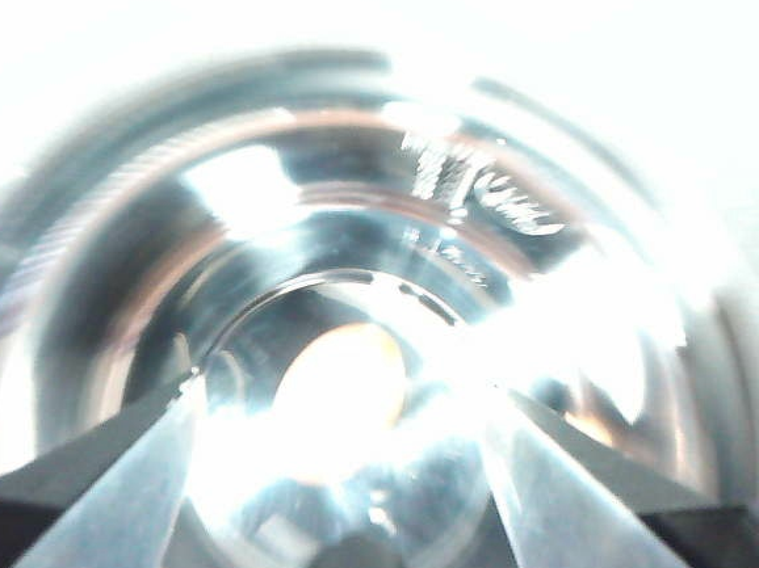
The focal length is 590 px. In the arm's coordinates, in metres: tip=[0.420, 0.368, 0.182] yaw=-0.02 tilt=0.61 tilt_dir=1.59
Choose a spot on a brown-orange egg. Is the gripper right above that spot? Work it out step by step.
Brown-orange egg: at (346, 371)
Spot straight below the gripper: (352, 401)
Gap right in the picture ~ -0.003 m
Gap up in the picture ~ 0.013 m
Picture right, in the arm's axes = (cos(yaw), sin(yaw)) = (cos(-0.02), sin(-0.02)) = (1.000, -0.020)
Picture up, in the arm's axes = (-sin(yaw), cos(yaw)) = (0.020, 1.000)
Move = gap right * picture right + gap up * picture up = -0.003 * (1.000, -0.020) + 0.013 * (0.020, 1.000) = (-0.003, 0.013) m
Goal = tip + move = (0.420, 0.368) + (-0.003, 0.013) = (0.417, 0.381) m
Distance to move = sqrt((-0.003)**2 + 0.013**2) = 0.013 m
Lined up (within 0.02 m)? 0.013 < 0.02, so yes
